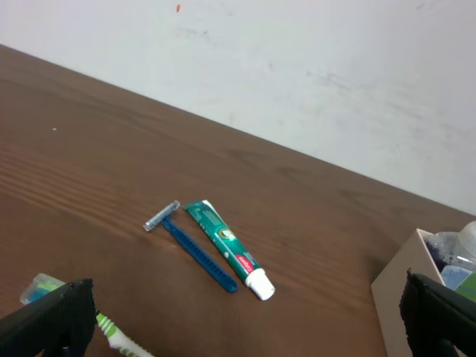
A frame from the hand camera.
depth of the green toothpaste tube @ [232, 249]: 32.2 centimetres
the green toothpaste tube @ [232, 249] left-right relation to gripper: Left
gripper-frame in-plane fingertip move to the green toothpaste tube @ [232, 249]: 1.0 centimetres left, 13.2 centimetres down
